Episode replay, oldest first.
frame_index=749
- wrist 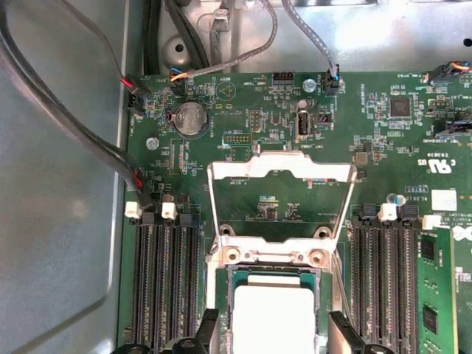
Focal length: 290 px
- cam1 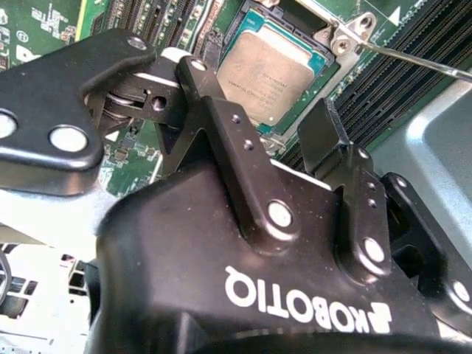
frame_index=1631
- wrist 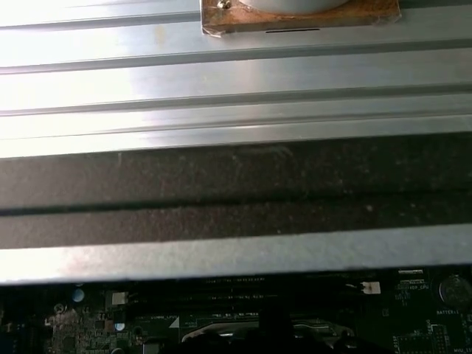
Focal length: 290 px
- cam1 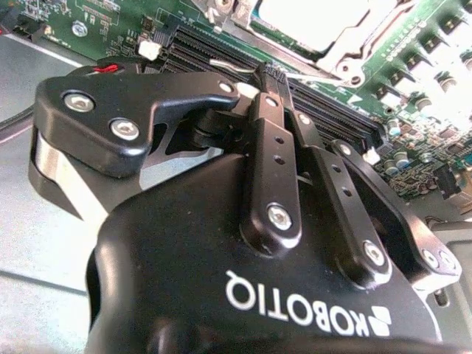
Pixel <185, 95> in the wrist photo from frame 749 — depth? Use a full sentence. Pixel <185, 95> in the wrist photo from frame 749 has a depth from the camera of 18.1 cm.
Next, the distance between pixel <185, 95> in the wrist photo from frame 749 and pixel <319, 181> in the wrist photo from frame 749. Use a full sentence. The direct distance between pixel <185, 95> in the wrist photo from frame 749 and pixel <319, 181> in the wrist photo from frame 749 works out to 9.6 cm.
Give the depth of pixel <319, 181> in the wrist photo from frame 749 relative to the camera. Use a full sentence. Pixel <319, 181> in the wrist photo from frame 749 sits 16.9 cm from the camera.
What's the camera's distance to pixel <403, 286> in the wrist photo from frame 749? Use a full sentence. The distance between the camera and pixel <403, 286> in the wrist photo from frame 749 comes out to 15.7 cm.
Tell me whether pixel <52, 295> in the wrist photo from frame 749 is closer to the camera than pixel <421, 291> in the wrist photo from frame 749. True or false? True.
